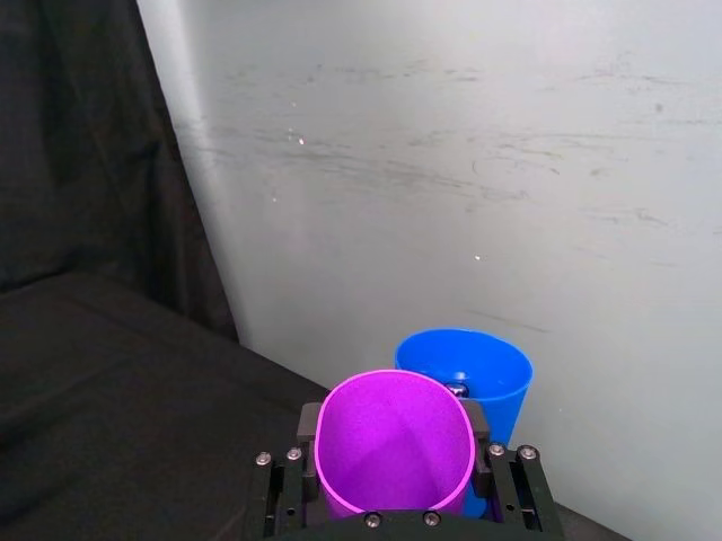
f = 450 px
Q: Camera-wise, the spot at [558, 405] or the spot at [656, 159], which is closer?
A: The spot at [656, 159]
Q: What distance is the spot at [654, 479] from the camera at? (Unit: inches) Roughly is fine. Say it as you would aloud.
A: Twenty-four inches
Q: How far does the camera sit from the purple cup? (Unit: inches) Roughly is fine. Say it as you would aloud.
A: Seven inches
